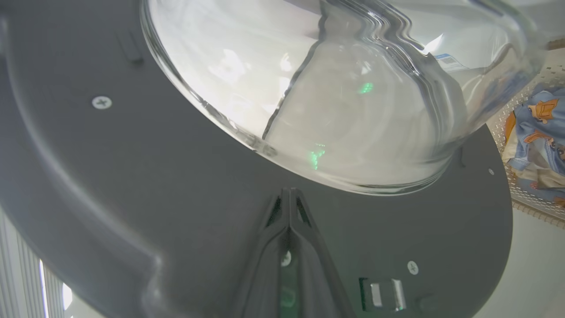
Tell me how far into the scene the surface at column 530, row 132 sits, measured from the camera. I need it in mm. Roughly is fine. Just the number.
325
